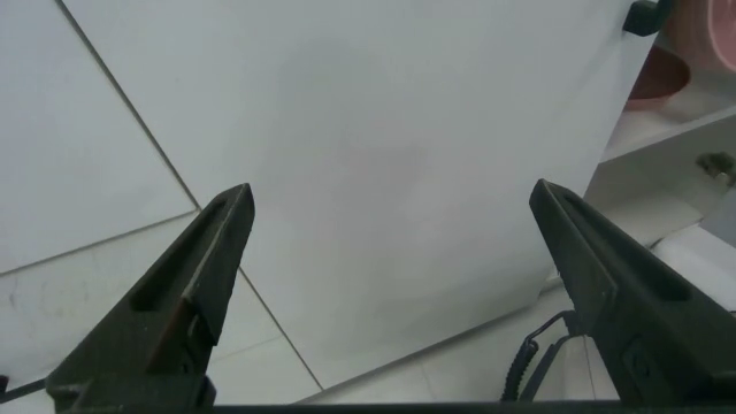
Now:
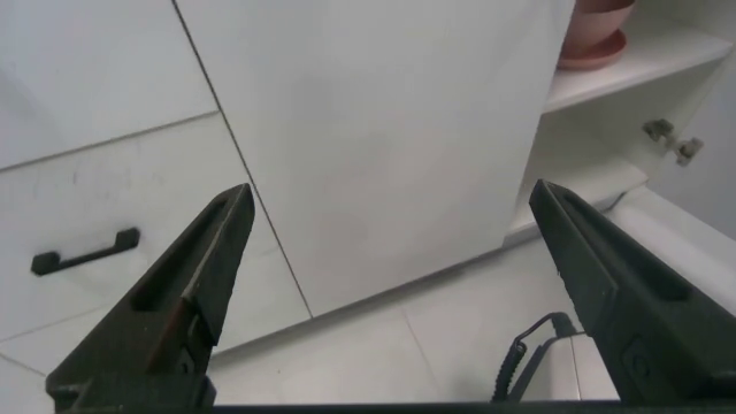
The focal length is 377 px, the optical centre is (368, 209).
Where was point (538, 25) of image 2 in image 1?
[607, 77]
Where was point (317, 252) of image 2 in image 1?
[327, 333]
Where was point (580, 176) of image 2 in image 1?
[626, 213]
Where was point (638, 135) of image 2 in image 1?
[693, 171]
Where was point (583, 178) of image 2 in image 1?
[629, 216]
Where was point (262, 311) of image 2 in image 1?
[265, 390]
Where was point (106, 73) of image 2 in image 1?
[33, 184]
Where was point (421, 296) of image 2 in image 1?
[443, 351]
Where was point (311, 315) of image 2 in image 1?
[320, 388]
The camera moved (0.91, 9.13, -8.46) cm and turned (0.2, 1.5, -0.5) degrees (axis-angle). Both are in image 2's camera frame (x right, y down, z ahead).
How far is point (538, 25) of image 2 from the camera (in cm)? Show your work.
Match in image 1: (607, 77)
Lens distortion: small
With the camera's turn undone = (607, 77) rotated by (-0.2, -1.5, 0.5) degrees = (594, 83)
Shift in y = 83 - 25 = 58 px
Pixels from centre = 83 - 209 = -126 px
Depth = (focal length * move down - pixels from centre * move ahead) / shift = (377 * 9.13 - (-126) * (-8.46)) / 58 = (3442.01 - 1065.96) / 58 = 2376.05 / 58 = 41.0 cm
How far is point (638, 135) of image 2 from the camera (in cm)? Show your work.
Match in image 1: (693, 171)
Lens distortion: too large to triangulate
Depth by eye: about 78.0 cm
